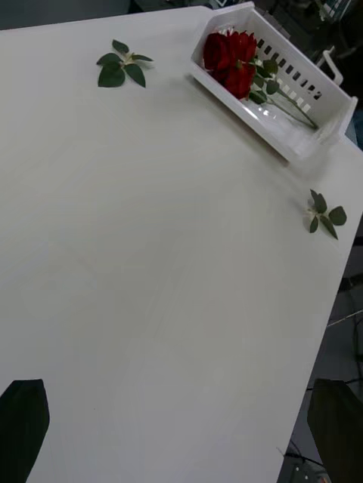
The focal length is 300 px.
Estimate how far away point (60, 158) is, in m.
0.416
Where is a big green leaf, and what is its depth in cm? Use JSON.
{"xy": [134, 71], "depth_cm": 57.7}
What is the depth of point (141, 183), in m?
0.458
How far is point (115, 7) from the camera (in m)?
2.157
